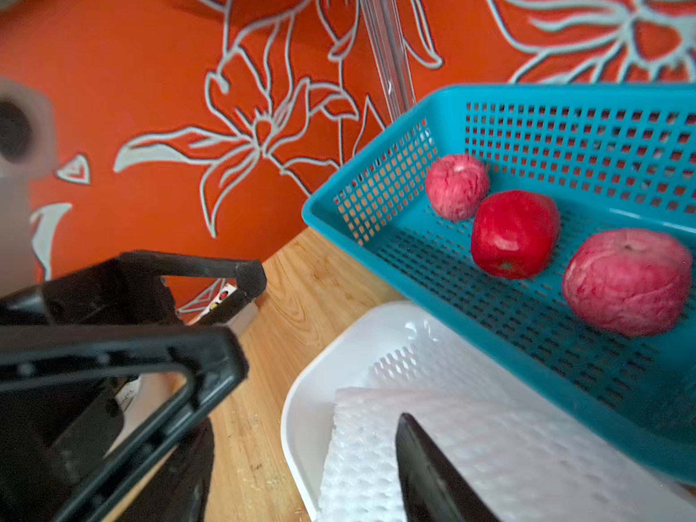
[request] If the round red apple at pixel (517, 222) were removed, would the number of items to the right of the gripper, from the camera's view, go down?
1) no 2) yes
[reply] 2)
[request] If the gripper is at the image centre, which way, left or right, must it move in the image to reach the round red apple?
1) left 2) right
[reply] 2)
